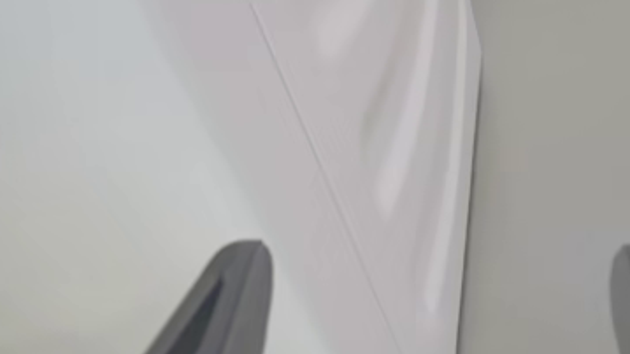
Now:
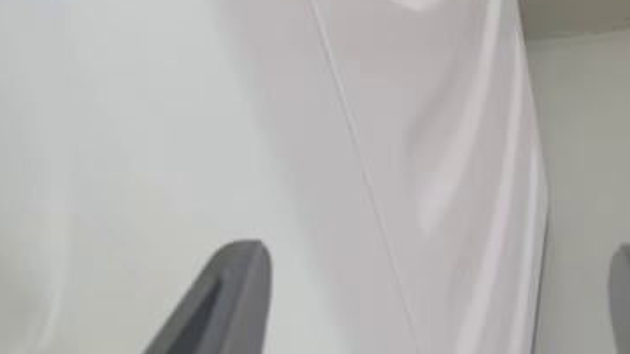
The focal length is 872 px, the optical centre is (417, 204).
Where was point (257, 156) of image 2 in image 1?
out of view
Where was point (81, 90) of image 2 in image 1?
out of view
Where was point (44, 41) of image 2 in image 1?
out of view
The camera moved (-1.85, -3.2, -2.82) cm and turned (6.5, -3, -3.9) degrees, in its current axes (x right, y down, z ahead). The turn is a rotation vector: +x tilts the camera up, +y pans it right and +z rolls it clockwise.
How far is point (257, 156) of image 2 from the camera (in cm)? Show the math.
In image 1: out of view, so can't triangulate
Depth by eye ≈ 24.1 cm
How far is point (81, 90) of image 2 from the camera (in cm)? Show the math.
In image 1: out of view, so can't triangulate
Depth by eye ≈ 24.1 cm
